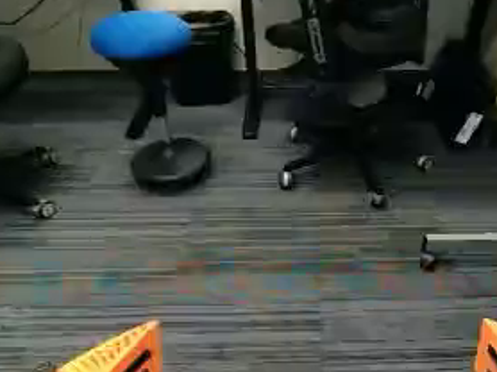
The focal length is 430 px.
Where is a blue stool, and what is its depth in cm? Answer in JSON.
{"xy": [142, 43], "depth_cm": 128.9}
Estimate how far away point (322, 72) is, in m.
1.392
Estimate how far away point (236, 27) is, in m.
2.249
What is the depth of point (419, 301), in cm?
127.9
